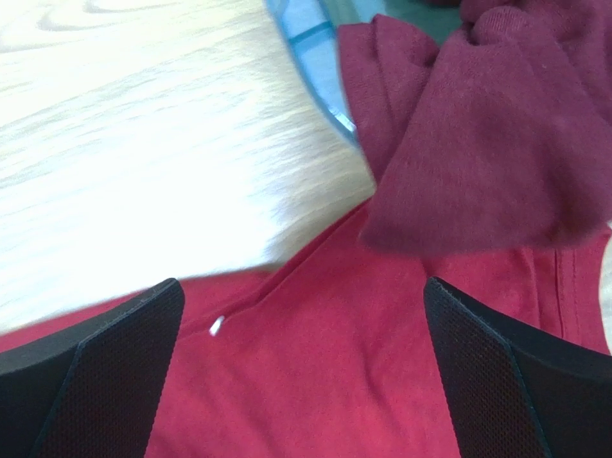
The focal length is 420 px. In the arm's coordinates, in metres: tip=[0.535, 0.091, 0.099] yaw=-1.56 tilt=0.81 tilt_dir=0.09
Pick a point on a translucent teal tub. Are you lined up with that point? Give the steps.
Translucent teal tub: pixel (310, 58)
Spot straight below the gripper: (321, 262)
Offset right in the picture ≈ 0.006 m, ignoring height (the point only appears left of the landing spot because of the viewpoint)
Offset up in the picture ≈ 0.078 m
Picture right, in the arm's axes = (cos(yaw), sin(yaw)) = (cos(-1.56), sin(-1.56)) = (0.011, -1.000)
Picture up, in the arm's axes = (-sin(yaw), cos(yaw)) = (1.000, 0.011)
Move = offset right × picture right + offset up × picture up = 0.006 × (0.011, -1.000) + 0.078 × (1.000, 0.011) = (0.078, -0.005) m
New position = tip + move = (0.535, 0.091) + (0.078, -0.005) = (0.613, 0.086) m
Distance to move = √(0.078² + (-0.005)²) = 0.078 m
Lined up (within 0.02 m)? 0.078 ≥ 0.02, so no
